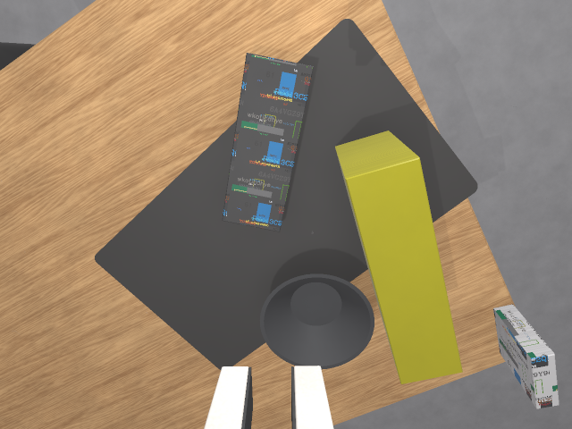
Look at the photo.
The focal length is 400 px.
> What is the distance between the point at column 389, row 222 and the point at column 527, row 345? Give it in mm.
222 millimeters.
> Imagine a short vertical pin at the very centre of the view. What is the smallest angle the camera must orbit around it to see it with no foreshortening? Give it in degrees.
69°.
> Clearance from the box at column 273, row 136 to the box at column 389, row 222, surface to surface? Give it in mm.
37 millimeters.
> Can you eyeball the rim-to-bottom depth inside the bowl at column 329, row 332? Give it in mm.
36 millimeters.
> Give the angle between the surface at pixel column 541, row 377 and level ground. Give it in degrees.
0°.
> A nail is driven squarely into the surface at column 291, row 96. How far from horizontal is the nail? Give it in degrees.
90°.
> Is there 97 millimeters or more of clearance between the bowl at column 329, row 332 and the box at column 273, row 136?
No.
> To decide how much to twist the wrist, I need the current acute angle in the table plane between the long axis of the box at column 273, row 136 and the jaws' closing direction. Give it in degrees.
79°.
